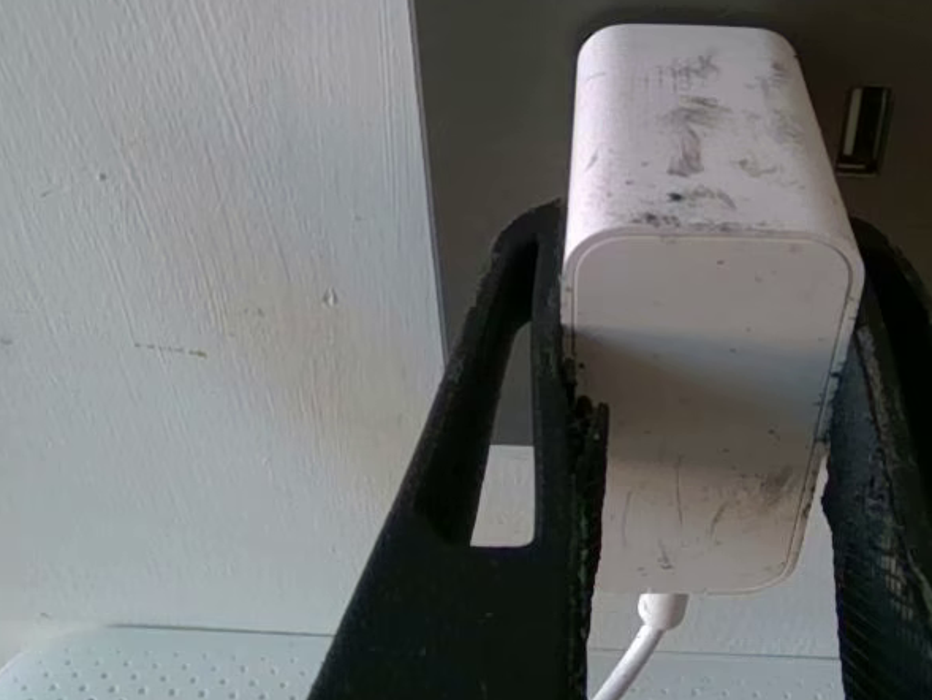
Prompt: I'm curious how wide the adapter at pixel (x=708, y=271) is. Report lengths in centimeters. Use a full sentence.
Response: The estimated width of the adapter at pixel (x=708, y=271) is 2.9 cm.

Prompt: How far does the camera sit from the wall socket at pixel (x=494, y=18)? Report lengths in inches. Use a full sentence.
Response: In camera coordinates, the wall socket at pixel (x=494, y=18) has a depth of 5.1 in.

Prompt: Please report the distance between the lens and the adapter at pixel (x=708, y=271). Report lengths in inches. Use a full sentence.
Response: The estimated depth of the adapter at pixel (x=708, y=271) from the camera is 3.9 in.

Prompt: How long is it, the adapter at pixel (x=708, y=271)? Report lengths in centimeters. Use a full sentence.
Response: In real life, the adapter at pixel (x=708, y=271) is about 6.8 cm long.

